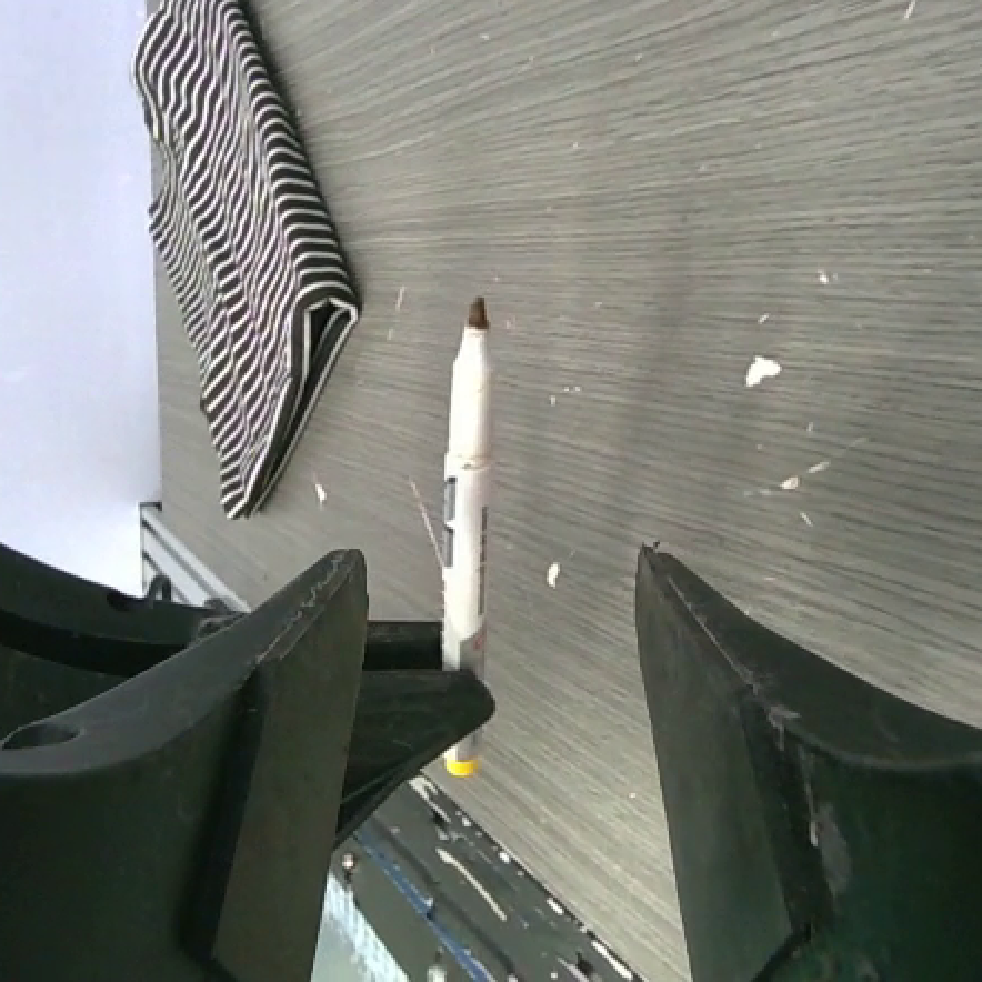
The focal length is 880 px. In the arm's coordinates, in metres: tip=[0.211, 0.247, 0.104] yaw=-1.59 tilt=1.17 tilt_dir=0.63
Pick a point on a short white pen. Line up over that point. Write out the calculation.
Short white pen: at (469, 398)
Spot straight below the gripper: (823, 524)
Error right in the image ≈ -0.017 m
Error up in the image ≈ 0.029 m
Image right, in the arm's axes = (cos(yaw), sin(yaw)) = (cos(-1.59), sin(-1.59)) = (-0.019, -1.000)
Image up, in the arm's axes = (-sin(yaw), cos(yaw)) = (1.000, -0.019)
Move = error right × image right + error up × image up = -0.017 × (-0.019, -1.000) + 0.029 × (1.000, -0.019) = (0.029, 0.016) m
Target = tip + move = (0.211, 0.247) + (0.029, 0.016) = (0.240, 0.263) m
Distance to move = √(0.029² + 0.016²) = 0.033 m
Already lined up (within 0.02 m)? 0.033 ≥ 0.02, so no
